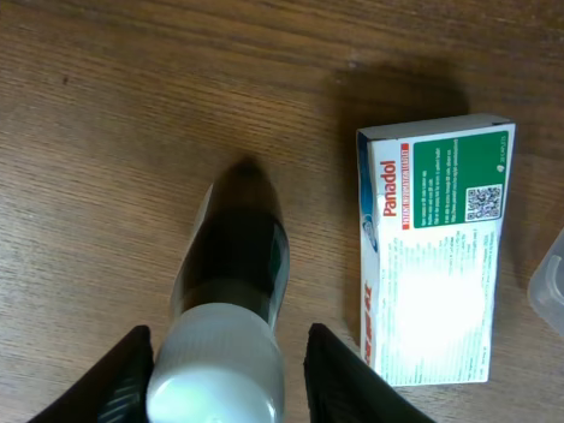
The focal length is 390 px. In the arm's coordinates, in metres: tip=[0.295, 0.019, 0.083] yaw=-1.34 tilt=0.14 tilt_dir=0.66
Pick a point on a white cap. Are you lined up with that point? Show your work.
White cap: pixel (217, 375)
Spot straight below the gripper: (230, 345)
Offset right in the image ≈ -0.002 m
Offset up in the image ≈ 0.007 m, ignoring height (the point only appears below the landing spot because of the viewpoint)
Image right, in the arm's axes = (cos(yaw), sin(yaw)) = (cos(-1.34), sin(-1.34)) = (0.229, -0.973)
Image up, in the arm's axes = (-sin(yaw), cos(yaw)) = (0.973, 0.229)
Move = offset right × image right + offset up × image up = -0.002 × (0.229, -0.973) + 0.007 × (0.973, 0.229) = (0.006, 0.004) m
New position = tip + move = (0.295, 0.019) + (0.006, 0.004) = (0.301, 0.023) m
Distance to move = √(0.006² + 0.004²) = 0.007 m
Lined up (within 0.02 m)? 0.007 < 0.02, so yes
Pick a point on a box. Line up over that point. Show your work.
Box: pixel (433, 164)
Spot straight below the gripper: (230, 345)
Offset right in the image ≈ 0.070 m
Offset up in the image ≈ 0.033 m
Image right, in the arm's axes = (cos(yaw), sin(yaw)) = (cos(-1.34), sin(-1.34)) = (0.229, -0.973)
Image up, in the arm's axes = (-sin(yaw), cos(yaw)) = (0.973, 0.229)
Move = offset right × image right + offset up × image up = 0.070 × (0.229, -0.973) + 0.033 × (0.973, 0.229) = (0.048, -0.061) m
New position = tip + move = (0.295, 0.019) + (0.048, -0.061) = (0.343, -0.042) m
Distance to move = √(0.048² + (-0.061)²) = 0.078 m
Lined up already (within 0.02 m)? 0.078 ≥ 0.02, so no
